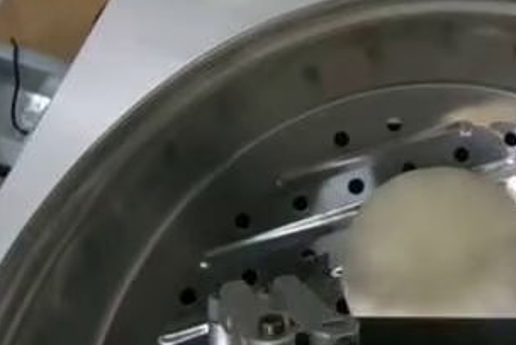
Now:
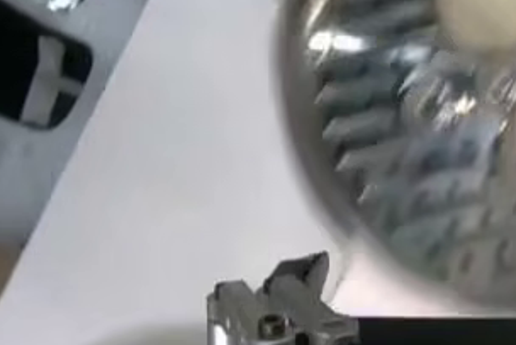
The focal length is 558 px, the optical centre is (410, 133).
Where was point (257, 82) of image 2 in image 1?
hidden
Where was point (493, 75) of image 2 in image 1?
out of view
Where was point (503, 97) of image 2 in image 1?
out of view
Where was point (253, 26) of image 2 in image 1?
hidden
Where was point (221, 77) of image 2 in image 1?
hidden
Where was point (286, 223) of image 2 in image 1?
out of view
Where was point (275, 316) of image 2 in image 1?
on the gripper
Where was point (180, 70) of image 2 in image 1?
hidden
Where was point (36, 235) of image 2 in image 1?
out of view
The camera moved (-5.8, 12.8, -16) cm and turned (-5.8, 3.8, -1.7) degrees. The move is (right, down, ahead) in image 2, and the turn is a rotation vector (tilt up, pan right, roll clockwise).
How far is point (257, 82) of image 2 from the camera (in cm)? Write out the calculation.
Same point in image 1: hidden, so can't triangulate
Estimated depth: about 50.5 cm
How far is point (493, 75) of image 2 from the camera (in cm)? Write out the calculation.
Same point in image 1: out of view, so can't triangulate
Estimated depth: about 38.7 cm
